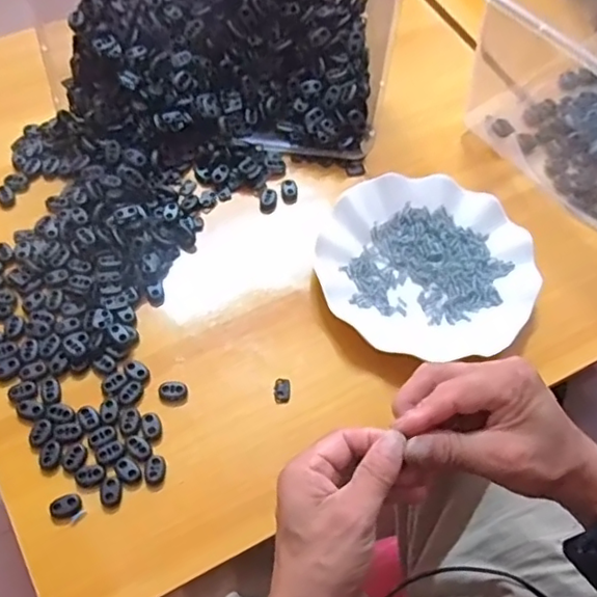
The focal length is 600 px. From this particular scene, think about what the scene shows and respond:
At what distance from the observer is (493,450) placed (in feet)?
1.114

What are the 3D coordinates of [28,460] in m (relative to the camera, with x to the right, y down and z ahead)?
(-0.197, 0.119, 0.419)

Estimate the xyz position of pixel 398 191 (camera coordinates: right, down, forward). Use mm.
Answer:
(89, -91, 564)

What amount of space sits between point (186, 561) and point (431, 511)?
0.794ft

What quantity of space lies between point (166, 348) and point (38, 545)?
17.3cm

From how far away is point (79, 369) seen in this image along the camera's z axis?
1.520 feet

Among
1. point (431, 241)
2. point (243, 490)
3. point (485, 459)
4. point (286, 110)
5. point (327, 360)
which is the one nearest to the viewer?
point (485, 459)

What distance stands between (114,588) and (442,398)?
252 millimetres

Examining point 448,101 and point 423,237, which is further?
point 448,101

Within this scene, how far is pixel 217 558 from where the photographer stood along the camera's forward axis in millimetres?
407

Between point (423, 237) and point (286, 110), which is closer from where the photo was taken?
point (423, 237)

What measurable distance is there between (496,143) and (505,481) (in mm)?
385

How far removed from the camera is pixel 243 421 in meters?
0.451

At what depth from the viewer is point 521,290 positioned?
51.5cm

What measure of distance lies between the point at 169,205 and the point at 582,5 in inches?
21.56

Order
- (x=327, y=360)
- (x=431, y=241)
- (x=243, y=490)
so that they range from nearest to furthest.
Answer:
(x=243, y=490)
(x=327, y=360)
(x=431, y=241)

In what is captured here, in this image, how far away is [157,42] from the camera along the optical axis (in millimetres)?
592

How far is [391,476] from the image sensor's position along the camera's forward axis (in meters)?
0.336

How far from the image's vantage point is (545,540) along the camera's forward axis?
1.488ft

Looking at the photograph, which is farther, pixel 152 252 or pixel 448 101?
pixel 448 101

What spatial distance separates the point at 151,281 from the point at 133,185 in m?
0.104

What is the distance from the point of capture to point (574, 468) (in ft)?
1.112

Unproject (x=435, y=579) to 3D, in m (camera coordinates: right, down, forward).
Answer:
(0.118, 0.244, 0.490)
